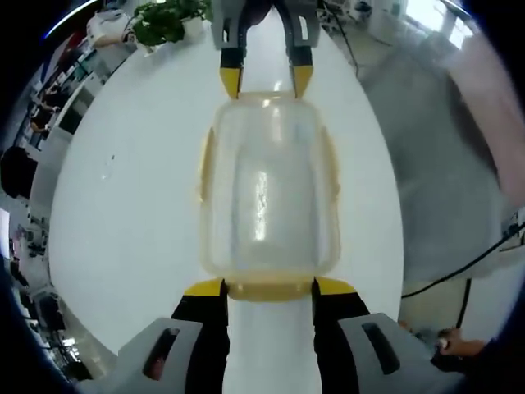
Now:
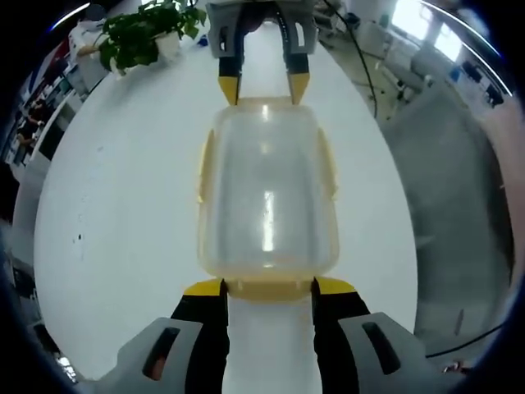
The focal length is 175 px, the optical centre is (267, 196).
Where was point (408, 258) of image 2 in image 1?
[382, 162]
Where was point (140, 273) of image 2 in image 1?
[165, 164]
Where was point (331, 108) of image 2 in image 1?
[318, 65]
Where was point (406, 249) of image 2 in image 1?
[379, 153]
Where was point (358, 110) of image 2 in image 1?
[341, 67]
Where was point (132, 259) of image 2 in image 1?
[160, 156]
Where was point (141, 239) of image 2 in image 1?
[171, 141]
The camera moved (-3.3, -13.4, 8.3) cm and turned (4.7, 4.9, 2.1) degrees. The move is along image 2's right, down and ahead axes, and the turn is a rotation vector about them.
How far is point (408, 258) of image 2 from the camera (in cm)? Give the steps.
Match in image 1: (382, 162)
Lens distortion: too large to triangulate
Depth by eye ~ 17.8 cm
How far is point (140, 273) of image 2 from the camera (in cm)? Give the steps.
Match in image 1: (165, 164)
Lens distortion: too large to triangulate
Depth by eye ~ 17.3 cm
